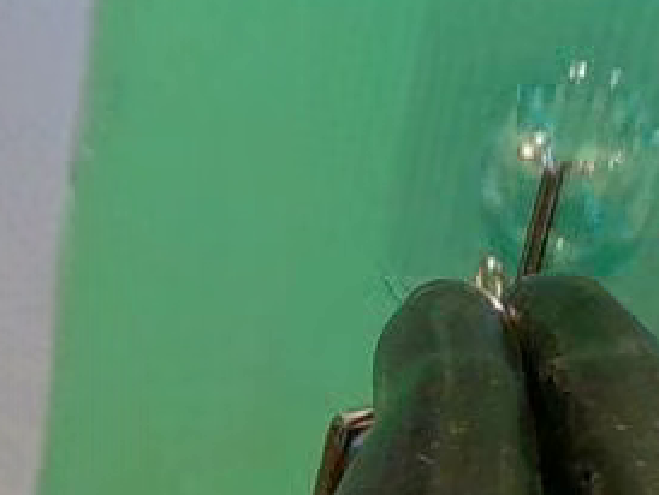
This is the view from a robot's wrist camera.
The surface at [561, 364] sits 3 in from the camera.
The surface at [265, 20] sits 7 in from the camera.
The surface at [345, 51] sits 6 in from the camera.
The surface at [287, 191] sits 7 in from the camera.
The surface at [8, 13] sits 8 in from the camera.
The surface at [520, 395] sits 3 in from the camera.
